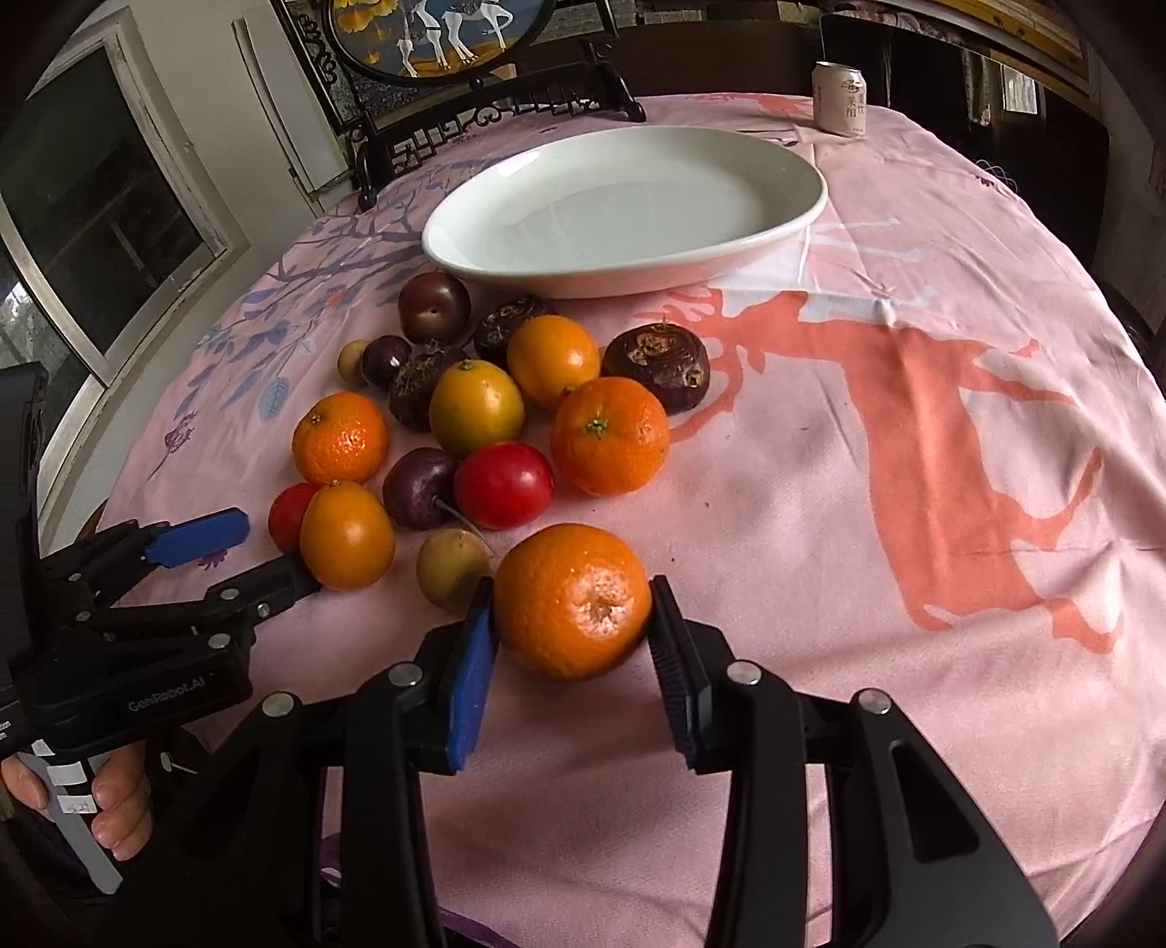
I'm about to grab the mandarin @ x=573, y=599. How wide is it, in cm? About 3.9 centimeters across.
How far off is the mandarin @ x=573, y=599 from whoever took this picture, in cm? Close to 9.9 centimeters.
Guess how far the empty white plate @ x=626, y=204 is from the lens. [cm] Close to 26.1 centimeters.
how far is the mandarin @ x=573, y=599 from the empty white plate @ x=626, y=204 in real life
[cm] My estimate is 26.7 centimeters.
